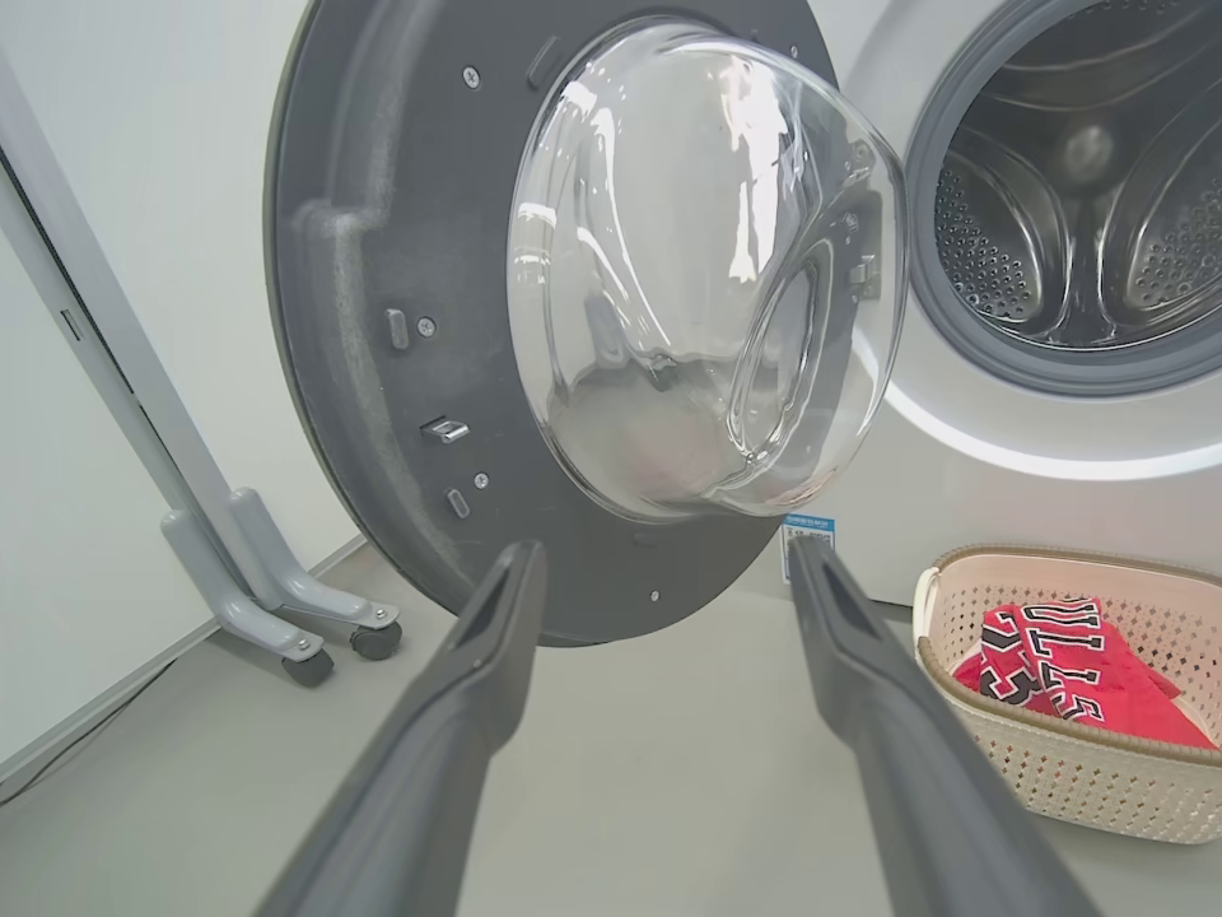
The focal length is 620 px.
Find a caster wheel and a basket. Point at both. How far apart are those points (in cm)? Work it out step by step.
Caster wheel: pixel (377, 645), depth ≈ 67.9 cm
Basket: pixel (1111, 781), depth ≈ 49.8 cm
Difference across the image ≈ 68.7 cm
Depth difference = 67.9 - 49.8 = 18.1 cm
Distance = √(difference across the image² + depth difference²) = √(68.7² + 18.1²) = 71.0 cm
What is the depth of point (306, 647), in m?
0.68
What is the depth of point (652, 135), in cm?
30.4
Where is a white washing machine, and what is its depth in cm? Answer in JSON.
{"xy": [1180, 383], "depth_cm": 53.1}
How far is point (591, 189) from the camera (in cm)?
29.1
